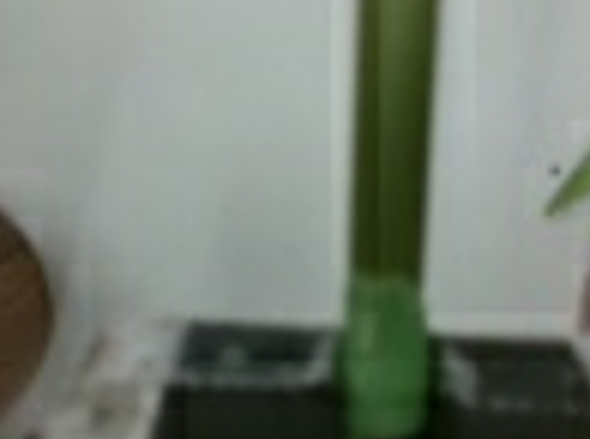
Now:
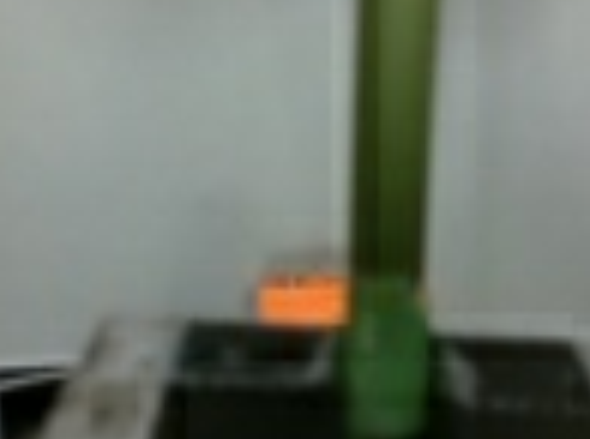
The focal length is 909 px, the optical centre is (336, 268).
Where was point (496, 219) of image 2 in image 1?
out of view
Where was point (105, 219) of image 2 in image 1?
out of view
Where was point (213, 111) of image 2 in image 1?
out of view
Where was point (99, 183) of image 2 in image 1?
out of view
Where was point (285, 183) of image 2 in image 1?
out of view
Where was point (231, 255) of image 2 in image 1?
out of view
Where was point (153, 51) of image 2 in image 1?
out of view
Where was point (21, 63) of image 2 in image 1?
out of view
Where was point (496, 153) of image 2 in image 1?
out of view
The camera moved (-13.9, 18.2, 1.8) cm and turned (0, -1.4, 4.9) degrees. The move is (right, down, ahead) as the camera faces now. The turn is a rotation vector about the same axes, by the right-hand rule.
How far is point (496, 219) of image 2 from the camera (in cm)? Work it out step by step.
Match in image 1: out of view, so can't triangulate
Estimated depth ≈ 32.2 cm
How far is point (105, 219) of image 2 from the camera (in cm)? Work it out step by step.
Match in image 1: out of view, so can't triangulate
Estimated depth ≈ 31.8 cm
